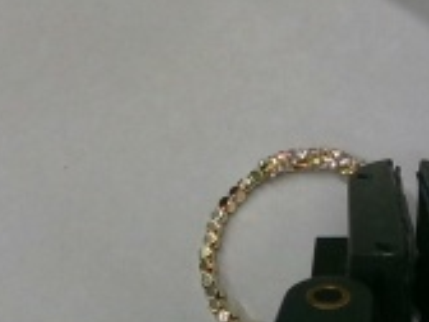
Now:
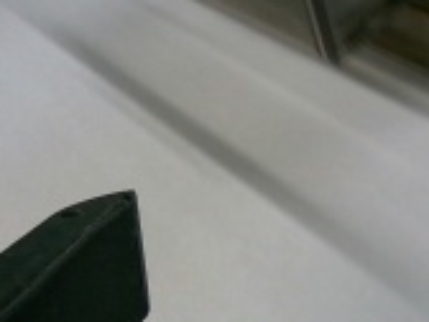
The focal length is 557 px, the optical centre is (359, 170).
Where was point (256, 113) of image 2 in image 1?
out of view
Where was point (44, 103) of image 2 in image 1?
out of view
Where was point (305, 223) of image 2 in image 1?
out of view
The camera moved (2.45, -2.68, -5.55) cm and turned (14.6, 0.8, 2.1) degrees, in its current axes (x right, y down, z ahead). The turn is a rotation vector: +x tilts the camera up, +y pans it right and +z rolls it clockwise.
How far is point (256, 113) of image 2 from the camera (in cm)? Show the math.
In image 1: out of view, so can't triangulate
Estimated depth: about 24.7 cm
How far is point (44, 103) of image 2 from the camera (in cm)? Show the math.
In image 1: out of view, so can't triangulate
Estimated depth: about 27.1 cm
